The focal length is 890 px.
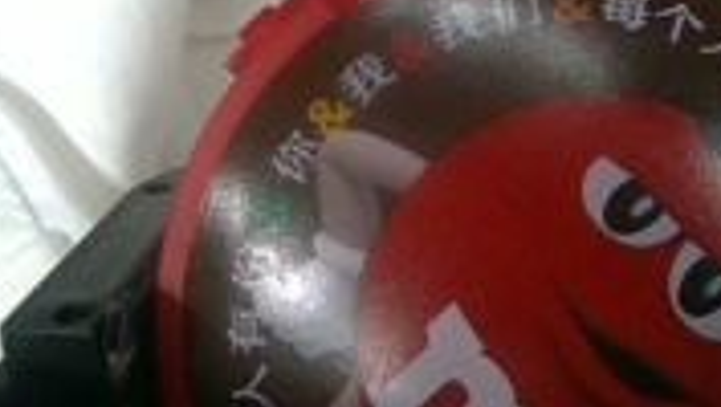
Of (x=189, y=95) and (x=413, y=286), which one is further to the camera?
(x=189, y=95)

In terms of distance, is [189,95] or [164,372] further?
[189,95]

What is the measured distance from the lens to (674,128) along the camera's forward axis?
0.232 ft

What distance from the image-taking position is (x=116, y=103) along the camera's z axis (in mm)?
152

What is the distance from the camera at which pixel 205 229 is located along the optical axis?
0.08 meters

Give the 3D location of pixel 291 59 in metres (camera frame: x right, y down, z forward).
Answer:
(-0.005, -0.012, 0.073)

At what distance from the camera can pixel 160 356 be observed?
77 mm

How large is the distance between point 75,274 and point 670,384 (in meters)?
0.05

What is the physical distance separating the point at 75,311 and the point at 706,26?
0.06 m

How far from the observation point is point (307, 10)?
0.238 ft

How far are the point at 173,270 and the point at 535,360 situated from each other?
0.03 meters

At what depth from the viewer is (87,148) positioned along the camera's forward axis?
0.499 ft

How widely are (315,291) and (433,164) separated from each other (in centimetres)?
1.4

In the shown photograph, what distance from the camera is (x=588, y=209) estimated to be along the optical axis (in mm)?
72

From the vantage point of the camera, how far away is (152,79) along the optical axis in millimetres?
155

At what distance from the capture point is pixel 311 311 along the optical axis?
75 millimetres

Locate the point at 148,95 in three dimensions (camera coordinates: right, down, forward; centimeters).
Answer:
(-3.6, -1.9, 15.5)

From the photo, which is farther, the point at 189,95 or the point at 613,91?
the point at 189,95

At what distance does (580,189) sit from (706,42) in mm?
16

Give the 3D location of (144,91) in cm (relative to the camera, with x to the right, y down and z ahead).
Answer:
(-3.6, -1.9, 15.4)
